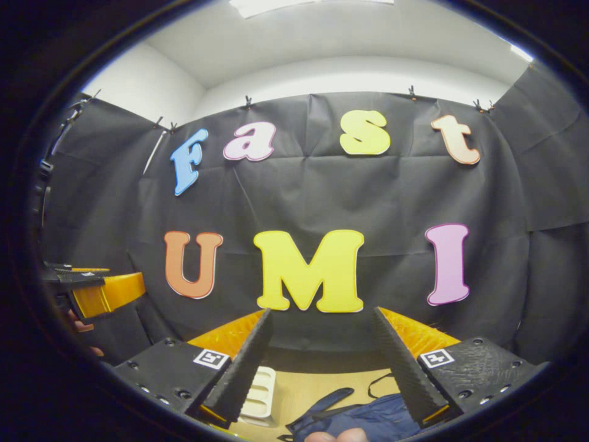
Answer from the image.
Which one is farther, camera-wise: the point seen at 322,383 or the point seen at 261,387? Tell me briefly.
My answer is the point seen at 322,383.
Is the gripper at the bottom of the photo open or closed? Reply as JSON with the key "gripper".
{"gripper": "open"}
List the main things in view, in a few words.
Colourful letters, black cloth, gripper jaws, dark blue fabric item, white tray-like object
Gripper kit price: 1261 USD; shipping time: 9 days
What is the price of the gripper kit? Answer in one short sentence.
The gripper kit costs 1261 USD.
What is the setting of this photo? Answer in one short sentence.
It is an indoor space with black cloth hung up in front of pale walls.
